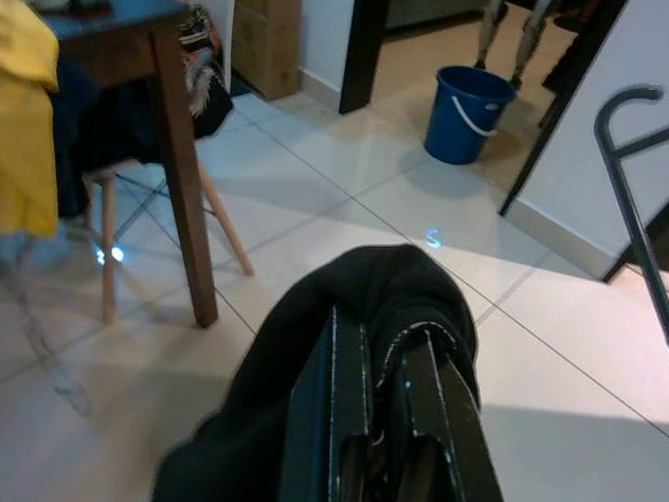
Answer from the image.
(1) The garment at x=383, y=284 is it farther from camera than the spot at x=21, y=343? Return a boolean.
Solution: false
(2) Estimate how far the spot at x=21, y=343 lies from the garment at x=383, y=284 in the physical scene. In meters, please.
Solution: 1.073 m
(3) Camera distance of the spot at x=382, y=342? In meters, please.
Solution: 0.083 m
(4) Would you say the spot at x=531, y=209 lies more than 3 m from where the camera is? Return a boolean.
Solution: false
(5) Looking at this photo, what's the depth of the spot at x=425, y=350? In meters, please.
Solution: 0.080 m
